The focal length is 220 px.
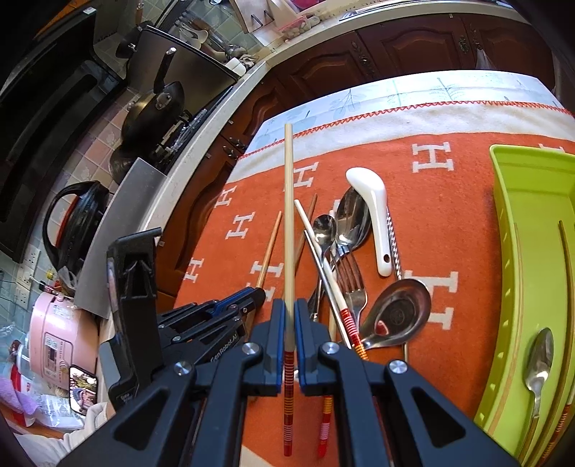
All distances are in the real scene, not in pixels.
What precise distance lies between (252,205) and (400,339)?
27.6 cm

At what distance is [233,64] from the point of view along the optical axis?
599mm

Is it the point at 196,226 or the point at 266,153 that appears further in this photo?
the point at 196,226

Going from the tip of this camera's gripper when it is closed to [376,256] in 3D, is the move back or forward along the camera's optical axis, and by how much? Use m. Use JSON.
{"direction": "forward", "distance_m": 0.043}

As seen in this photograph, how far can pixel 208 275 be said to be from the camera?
1.053 ft

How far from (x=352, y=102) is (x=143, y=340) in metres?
0.425

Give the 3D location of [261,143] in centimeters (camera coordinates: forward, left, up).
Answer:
(43.6, 5.8, 22.5)

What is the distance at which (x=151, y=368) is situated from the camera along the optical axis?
100 millimetres

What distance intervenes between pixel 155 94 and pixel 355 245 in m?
0.661

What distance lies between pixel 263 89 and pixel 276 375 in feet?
2.603

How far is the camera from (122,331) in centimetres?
9.3

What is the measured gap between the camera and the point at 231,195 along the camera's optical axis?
0.391 metres

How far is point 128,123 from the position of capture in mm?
456

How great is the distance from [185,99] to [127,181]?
66.8 cm

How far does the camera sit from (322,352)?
0.253 ft

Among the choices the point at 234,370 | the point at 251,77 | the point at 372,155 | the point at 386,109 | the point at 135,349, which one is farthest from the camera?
the point at 251,77

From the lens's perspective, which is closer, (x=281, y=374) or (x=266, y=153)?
(x=281, y=374)

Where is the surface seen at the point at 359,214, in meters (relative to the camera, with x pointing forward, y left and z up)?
(0.189, -0.063, 0.030)

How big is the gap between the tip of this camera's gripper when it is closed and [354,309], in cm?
6.8

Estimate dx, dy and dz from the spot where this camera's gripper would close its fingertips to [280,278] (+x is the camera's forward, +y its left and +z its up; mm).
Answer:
(106, 9, 3)

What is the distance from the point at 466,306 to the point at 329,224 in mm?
141

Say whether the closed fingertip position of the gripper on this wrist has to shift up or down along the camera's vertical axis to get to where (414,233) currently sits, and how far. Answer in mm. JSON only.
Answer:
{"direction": "up", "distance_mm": 48}

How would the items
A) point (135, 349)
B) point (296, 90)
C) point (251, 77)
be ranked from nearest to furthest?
point (135, 349)
point (251, 77)
point (296, 90)

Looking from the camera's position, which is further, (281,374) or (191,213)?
(191,213)

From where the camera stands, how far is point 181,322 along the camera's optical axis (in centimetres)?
18.7

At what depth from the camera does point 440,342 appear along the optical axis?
0.119 meters

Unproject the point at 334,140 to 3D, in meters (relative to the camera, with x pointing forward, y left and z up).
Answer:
(0.288, -0.067, 0.156)
